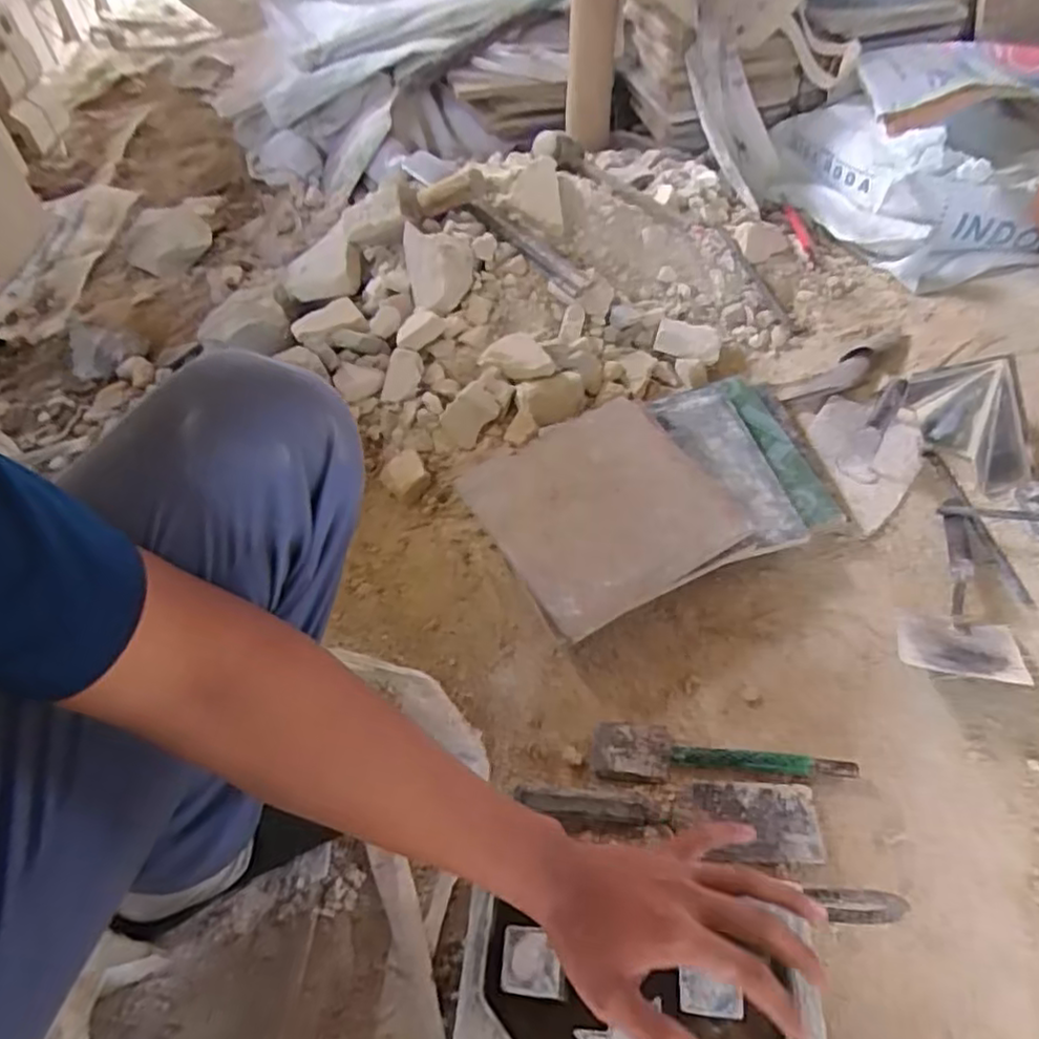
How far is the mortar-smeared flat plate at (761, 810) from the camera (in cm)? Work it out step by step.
Edge pixels: (692, 811), (817, 814)
Physical size ≈ 11.2 cm
Size in pixels = √((817 - 692)² + (814 - 811)²) = 125 px
Focal length ≈ 710 px
Depth = focal length × physical size / size in pixels = 710 × 11.2 / 125 = 63.6 cm
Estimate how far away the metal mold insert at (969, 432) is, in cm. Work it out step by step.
Edge pixels: (961, 364), (988, 496)
Physical size ≈ 17.2 cm
Size in pixels = √((988 - 961)² + (496 - 364)²) = 135 px
Depth = focal length × physical size / size in pixels = 710 × 17.2 / 135 = 90.5 cm
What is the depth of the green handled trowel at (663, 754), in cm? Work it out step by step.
Edge pixels: (590, 749), (859, 776)
Physical size ≈ 25.9 cm
Size in pixels = √((859 - 590)² + (776 - 749)²) = 270 px
Depth = focal length × physical size / size in pixels = 710 × 25.9 / 270 = 68.1 cm
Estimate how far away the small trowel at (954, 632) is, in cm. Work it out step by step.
Edge pixels: (943, 516), (1014, 685)
Physical size ≈ 19.3 cm
Size in pixels = √((1014 - 943)² + (685 - 516)²) = 183 px
Depth = focal length × physical size / size in pixels = 710 × 19.3 / 183 = 74.9 cm
